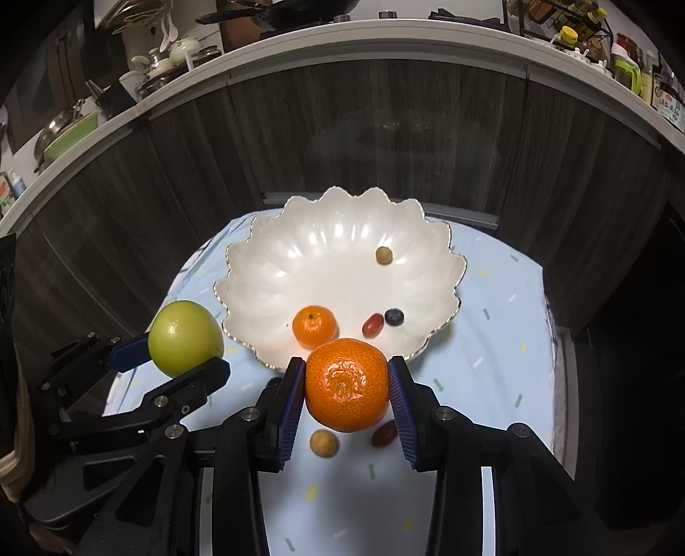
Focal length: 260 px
<question>Which one's further back, the white scalloped bowl @ (273, 273) or the yellowish fruit @ (324, 443)?
Options: the white scalloped bowl | the yellowish fruit</question>
<answer>the white scalloped bowl</answer>
<question>How far is the small mandarin @ (314, 326) away from the blueberry @ (394, 316)?
Options: 88 mm | 53 mm | 32 mm</question>
<answer>88 mm</answer>
<question>Estimate the true distance between the white scalloped bowl @ (273, 273) and the spot at pixel (305, 335).
Options: 226 mm | 128 mm | 41 mm | 72 mm</question>
<answer>128 mm</answer>
<question>Find which of the small yellow-brown fruit @ (384, 255) and the small mandarin @ (314, 326) lies farther from the camera.
Options: the small yellow-brown fruit | the small mandarin</question>
<answer>the small yellow-brown fruit</answer>
<question>Distance of the light blue cloth @ (514, 307) from the lens?
Options: 68 mm | 141 mm | 291 mm</question>
<answer>291 mm</answer>
<question>Depth estimate for the large mandarin @ (346, 384), please.
Options: 218 mm | 25 mm | 51 mm | 105 mm</question>
<answer>105 mm</answer>
<question>Measure how far the large mandarin @ (346, 384) and the yellowish fruit @ (324, 443) are from each other.
Options: 145 mm | 262 mm</question>
<answer>145 mm</answer>
